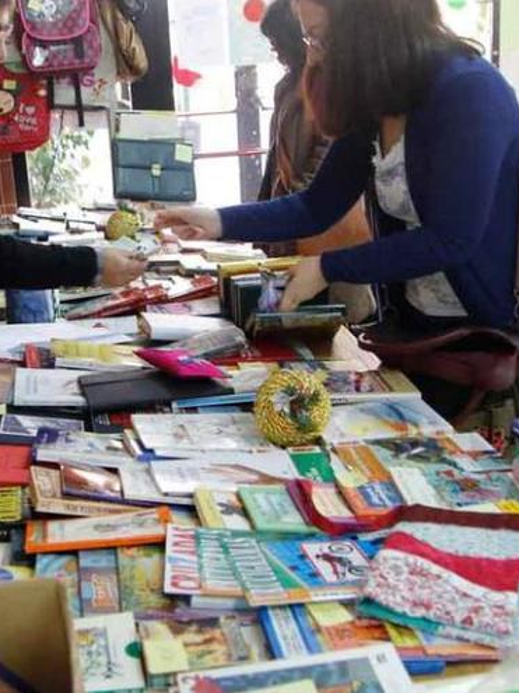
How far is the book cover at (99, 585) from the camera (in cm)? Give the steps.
Endpoints: (95, 549), (101, 614)
Physical span ≈ 8.0 cm
Span in the image = √((101 − 95)² + (614 − 549)²) = 65 px
Focal length ≈ 920 px
Depth = focal length × physical span / span in the image = 920 × 8.0 / 65 = 113.2 cm
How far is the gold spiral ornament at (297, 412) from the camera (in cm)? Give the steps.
Endpoints: (253, 407), (332, 407)
Physical span ≈ 13.1 cm
Span in the image = 332 − 253 = 79 px
Depth = focal length × physical span / span in the image = 920 × 13.1 / 79 = 152.6 cm
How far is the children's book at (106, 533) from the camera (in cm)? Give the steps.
Endpoints: (24, 535), (172, 521)
Physical span ≈ 20.0 cm
Span in the image = √((172 − 24)² + (535 − 521)²) = 149 px
Depth = focal length × physical span / span in the image = 920 × 20.0 / 149 = 123.5 cm
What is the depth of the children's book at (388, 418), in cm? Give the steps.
Endpoints: (323, 438), (452, 426)
Physical span ≈ 22.3 cm
Span in the image = √((452 − 323)² + (438 − 426)²) = 130 px
Depth = focal length × physical span / span in the image = 920 × 22.3 / 130 = 157.8 cm
